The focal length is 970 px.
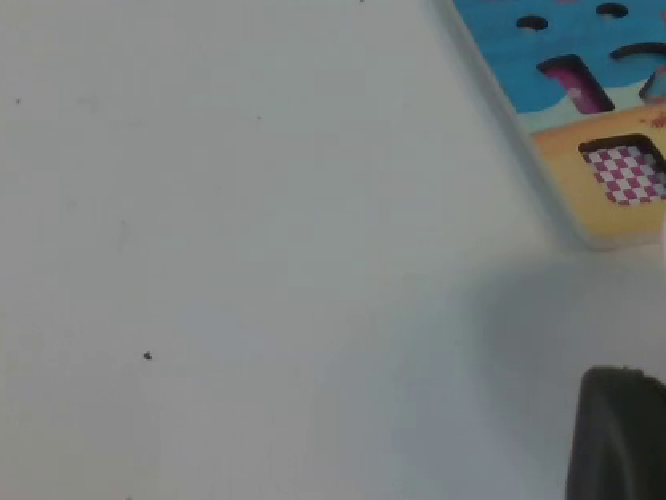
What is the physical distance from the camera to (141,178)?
342 millimetres

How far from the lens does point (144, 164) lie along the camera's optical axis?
0.35 meters

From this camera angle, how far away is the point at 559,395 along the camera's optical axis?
0.865ft

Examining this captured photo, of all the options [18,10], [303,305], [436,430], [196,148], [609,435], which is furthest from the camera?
[18,10]

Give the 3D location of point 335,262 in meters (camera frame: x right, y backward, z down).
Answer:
(0.001, -0.306, 0.004)

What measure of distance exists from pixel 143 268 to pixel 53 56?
5.71 inches

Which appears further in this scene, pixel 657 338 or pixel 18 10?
pixel 18 10

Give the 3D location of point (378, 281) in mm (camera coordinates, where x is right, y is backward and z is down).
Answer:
(14, -299, 10)

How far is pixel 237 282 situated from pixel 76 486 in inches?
3.19

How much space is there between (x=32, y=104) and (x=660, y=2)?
258 mm

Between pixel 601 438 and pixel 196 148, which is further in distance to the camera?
pixel 196 148

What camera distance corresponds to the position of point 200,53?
15.89 inches

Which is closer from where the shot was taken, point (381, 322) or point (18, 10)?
point (381, 322)

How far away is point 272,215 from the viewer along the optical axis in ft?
1.06

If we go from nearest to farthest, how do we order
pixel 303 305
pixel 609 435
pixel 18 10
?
pixel 609 435 < pixel 303 305 < pixel 18 10

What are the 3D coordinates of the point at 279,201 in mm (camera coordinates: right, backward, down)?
(-18, -329, -17)

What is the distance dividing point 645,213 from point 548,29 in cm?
11.4

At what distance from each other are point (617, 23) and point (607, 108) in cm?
5.9

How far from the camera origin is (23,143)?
36.2 cm

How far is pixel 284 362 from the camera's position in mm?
276

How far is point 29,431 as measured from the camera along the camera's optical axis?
26.2 cm

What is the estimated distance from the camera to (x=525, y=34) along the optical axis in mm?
394

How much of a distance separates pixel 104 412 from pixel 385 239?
0.10m
